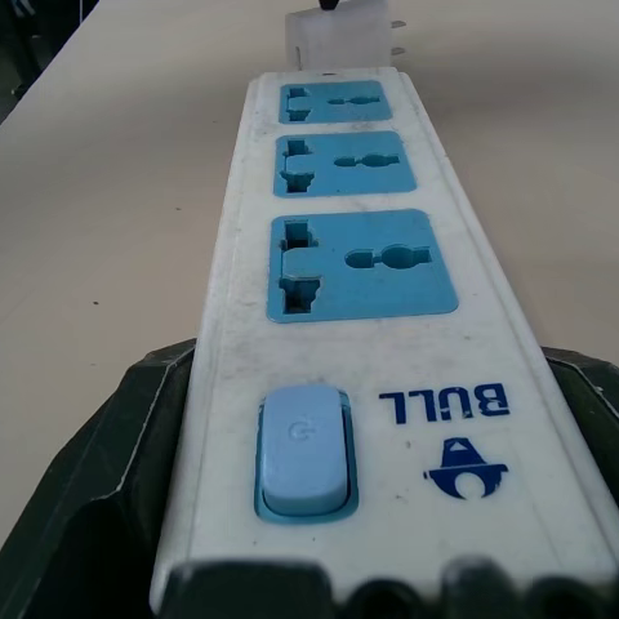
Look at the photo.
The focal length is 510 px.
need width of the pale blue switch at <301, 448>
1.1 cm

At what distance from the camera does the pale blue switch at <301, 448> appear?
6.4 cm

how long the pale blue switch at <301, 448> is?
1.7 cm

